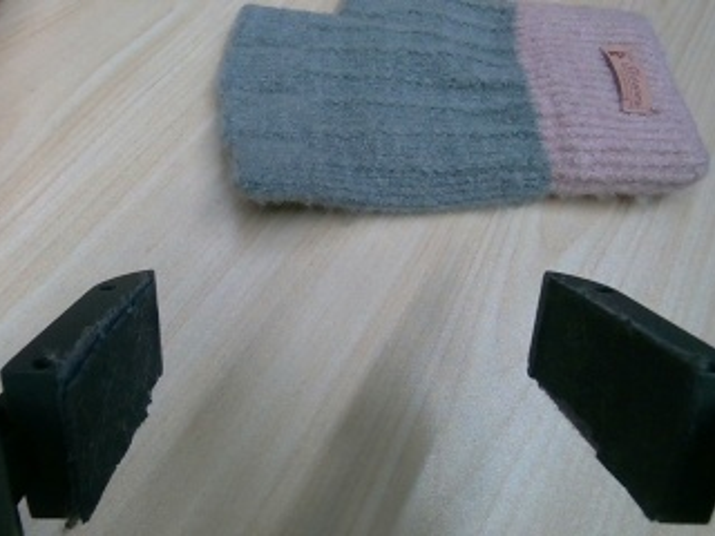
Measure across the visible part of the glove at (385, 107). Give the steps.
True size ≈ 15.5 cm
Edges: (217, 107), (687, 107)
Size in pixels = 687 - 217 = 470 px
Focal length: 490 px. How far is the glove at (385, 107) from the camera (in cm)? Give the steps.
Depth = focal length * true size / size in pixels = 490 * 15.5 / 470 = 16.2 cm
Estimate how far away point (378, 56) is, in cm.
16.5
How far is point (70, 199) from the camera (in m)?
0.144
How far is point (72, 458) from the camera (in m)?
0.063
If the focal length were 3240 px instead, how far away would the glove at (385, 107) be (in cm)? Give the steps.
Depth = focal length * true size / size in pixels = 3240 * 15.5 / 470 = 106.9 cm
